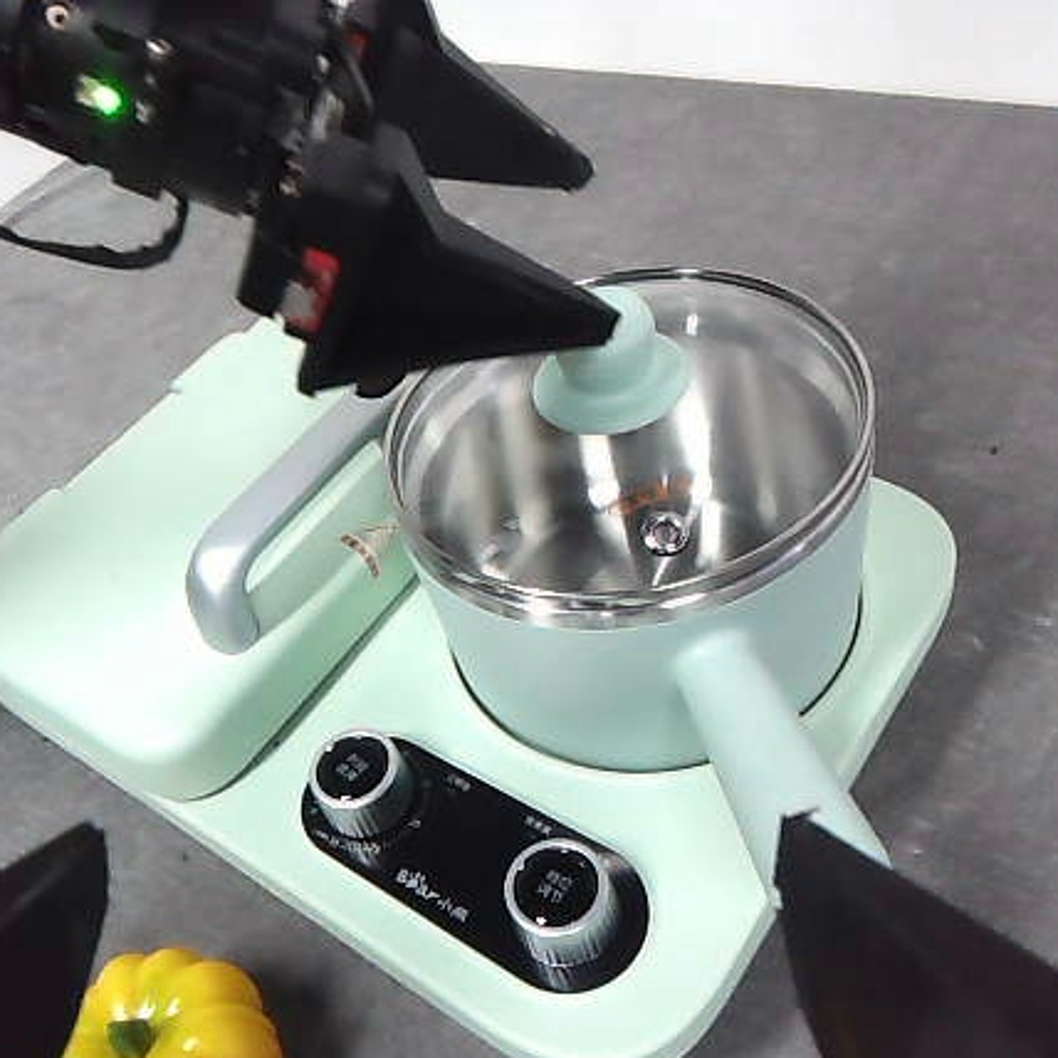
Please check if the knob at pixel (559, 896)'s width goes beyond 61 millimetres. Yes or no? No
